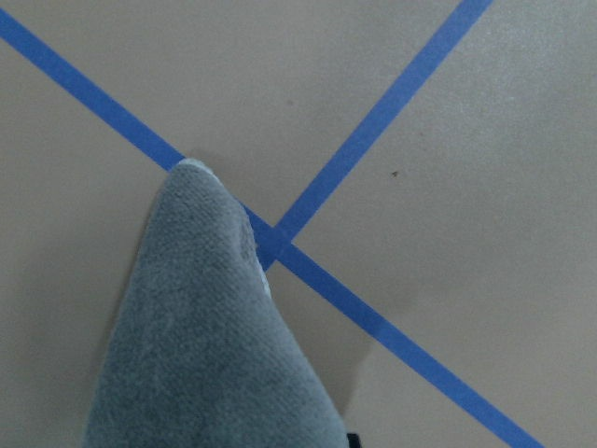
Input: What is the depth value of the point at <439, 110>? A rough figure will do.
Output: Around 183 mm.
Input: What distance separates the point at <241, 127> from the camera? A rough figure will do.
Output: Around 185 mm.
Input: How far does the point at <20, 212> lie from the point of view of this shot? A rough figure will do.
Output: Around 191 mm.
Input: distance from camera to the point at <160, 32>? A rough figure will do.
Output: Around 182 mm.
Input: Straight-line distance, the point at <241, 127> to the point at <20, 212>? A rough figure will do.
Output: Around 105 mm.
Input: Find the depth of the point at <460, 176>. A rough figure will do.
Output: Around 186 mm.
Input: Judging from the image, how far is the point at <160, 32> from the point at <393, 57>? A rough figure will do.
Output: Around 98 mm.
